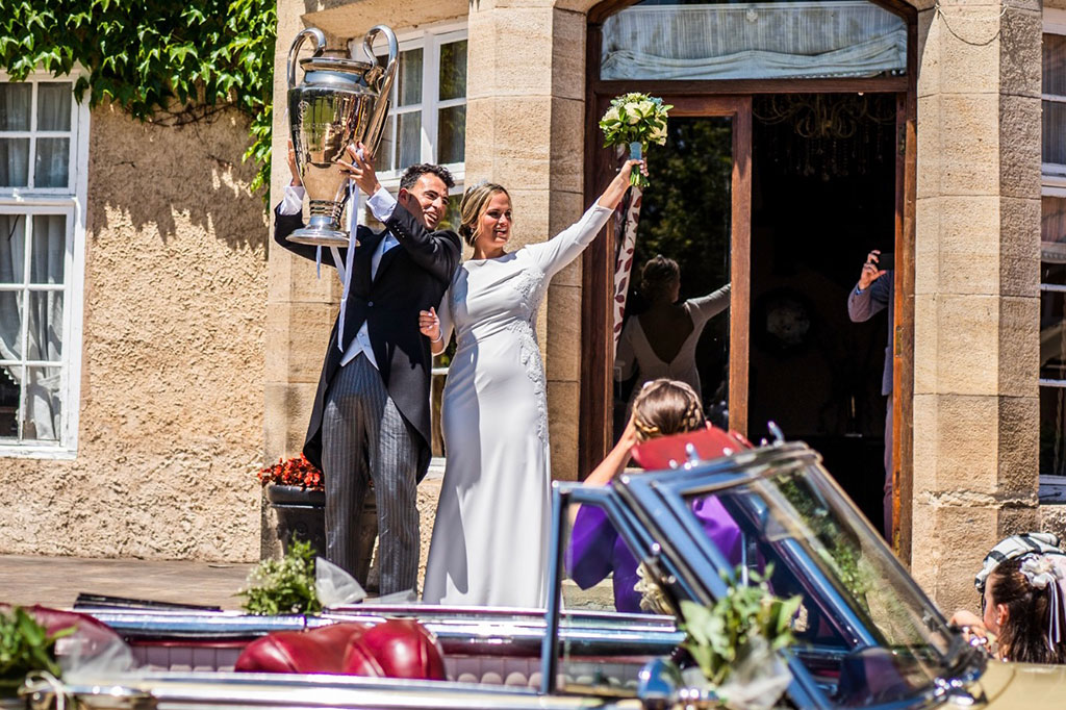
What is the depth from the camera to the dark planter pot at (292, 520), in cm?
1360.9
